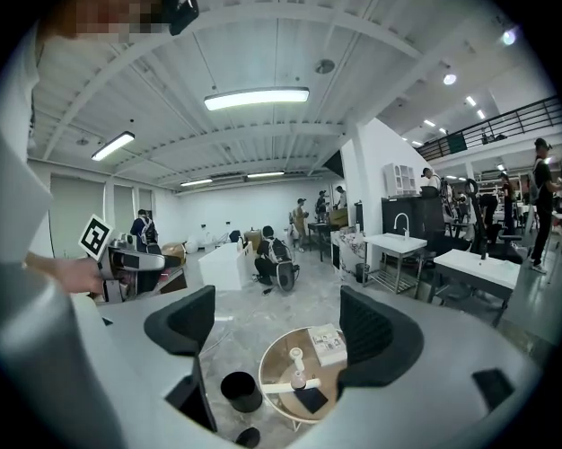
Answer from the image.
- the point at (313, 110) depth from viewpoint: 1.85 m.
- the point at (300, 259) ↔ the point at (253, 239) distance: 1.89 m.
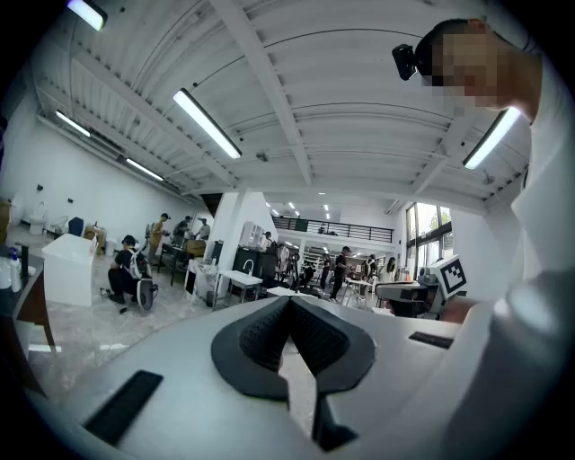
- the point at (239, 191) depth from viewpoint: 3.09 m.
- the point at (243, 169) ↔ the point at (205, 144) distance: 0.95 m.
